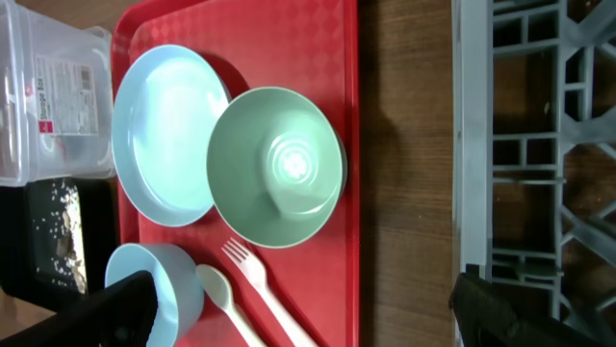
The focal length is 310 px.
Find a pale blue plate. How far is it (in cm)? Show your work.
Location: (171, 99)
Endpoints: (153, 221), (180, 46)
Size in the image = √((180 − 153)² + (221 − 46)²) = 177 px
Real size ≈ 18.5 cm
Distance = focal length × real size ÷ size in the image = 310 × 18.5 ÷ 177 = 32.4 cm
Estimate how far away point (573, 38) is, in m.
0.168
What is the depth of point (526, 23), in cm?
17.8
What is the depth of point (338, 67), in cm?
24.9
